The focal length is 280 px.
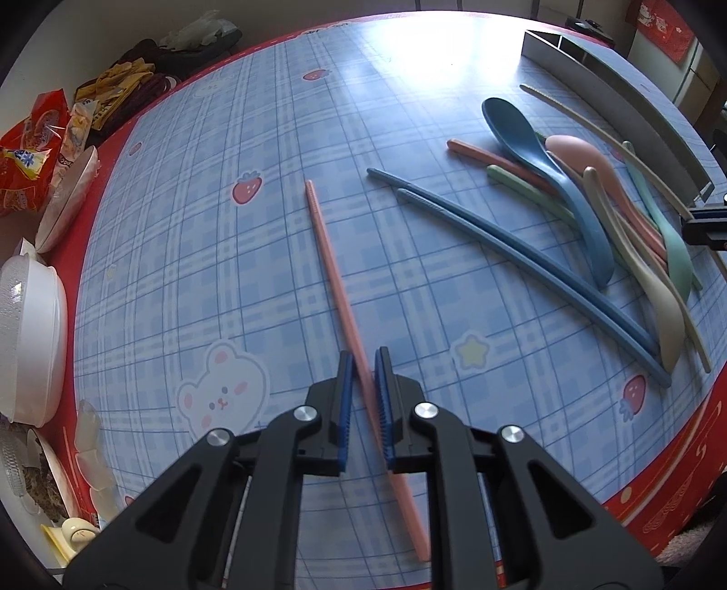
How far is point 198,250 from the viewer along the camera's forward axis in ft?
0.550

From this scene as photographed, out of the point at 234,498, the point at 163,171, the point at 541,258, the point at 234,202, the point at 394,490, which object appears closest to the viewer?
the point at 234,498

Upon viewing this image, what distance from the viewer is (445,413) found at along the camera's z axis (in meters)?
0.075

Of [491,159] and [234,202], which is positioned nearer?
[491,159]

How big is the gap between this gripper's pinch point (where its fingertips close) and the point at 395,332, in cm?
2.2

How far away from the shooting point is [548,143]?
15.0 centimetres

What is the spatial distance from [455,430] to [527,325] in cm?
8.4

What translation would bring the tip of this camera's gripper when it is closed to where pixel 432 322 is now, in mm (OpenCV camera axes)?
(34, -20, 2)

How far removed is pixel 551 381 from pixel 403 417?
92mm

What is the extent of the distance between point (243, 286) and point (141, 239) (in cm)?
13.4

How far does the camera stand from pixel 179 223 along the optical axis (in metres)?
0.180

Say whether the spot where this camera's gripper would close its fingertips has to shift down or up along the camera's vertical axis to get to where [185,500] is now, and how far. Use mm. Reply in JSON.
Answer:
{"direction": "down", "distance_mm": 16}

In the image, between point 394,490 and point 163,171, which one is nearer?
point 394,490

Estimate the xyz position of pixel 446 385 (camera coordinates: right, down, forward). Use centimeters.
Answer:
(3.9, 4.4, 12.2)

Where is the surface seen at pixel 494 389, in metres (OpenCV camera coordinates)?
(0.063, 0.047, 0.117)

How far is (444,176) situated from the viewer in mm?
159

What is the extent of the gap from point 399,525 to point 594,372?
13.0 centimetres

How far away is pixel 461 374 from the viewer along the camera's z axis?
12.2cm

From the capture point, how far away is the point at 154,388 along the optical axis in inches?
5.52

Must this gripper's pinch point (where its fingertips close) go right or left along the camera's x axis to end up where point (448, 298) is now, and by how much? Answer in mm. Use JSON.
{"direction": "right", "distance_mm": 43}

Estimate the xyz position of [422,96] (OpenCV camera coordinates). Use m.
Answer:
(0.050, -0.164, 0.190)

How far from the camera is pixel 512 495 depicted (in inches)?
1.76

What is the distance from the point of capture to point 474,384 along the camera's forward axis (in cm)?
12.0

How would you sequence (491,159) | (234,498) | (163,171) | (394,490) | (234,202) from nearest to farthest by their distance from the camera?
1. (234,498)
2. (394,490)
3. (491,159)
4. (234,202)
5. (163,171)

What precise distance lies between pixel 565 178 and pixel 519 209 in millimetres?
39

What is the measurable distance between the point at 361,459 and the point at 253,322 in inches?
3.58

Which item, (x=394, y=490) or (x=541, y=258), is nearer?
(x=394, y=490)
